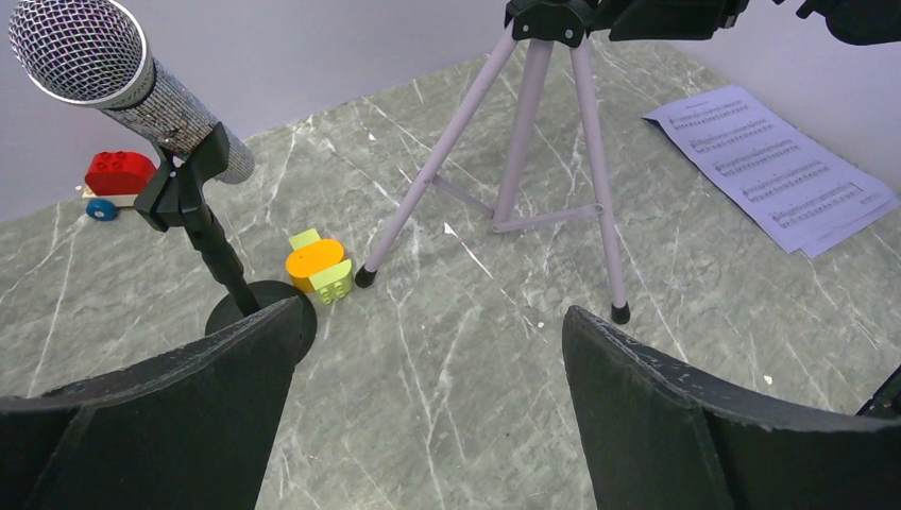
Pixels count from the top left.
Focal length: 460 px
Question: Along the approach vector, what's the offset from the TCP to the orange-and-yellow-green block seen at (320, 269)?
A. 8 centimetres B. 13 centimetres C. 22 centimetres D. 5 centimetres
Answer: C.

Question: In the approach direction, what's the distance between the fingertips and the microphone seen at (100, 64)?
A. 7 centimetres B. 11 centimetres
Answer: B.

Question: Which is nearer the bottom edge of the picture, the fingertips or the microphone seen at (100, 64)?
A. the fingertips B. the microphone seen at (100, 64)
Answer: A.

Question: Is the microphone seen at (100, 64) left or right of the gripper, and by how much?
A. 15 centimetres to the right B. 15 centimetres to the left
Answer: B.

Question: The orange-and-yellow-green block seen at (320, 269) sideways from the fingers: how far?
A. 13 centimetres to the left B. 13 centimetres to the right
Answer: A.

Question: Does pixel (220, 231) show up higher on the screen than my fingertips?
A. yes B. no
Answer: A.

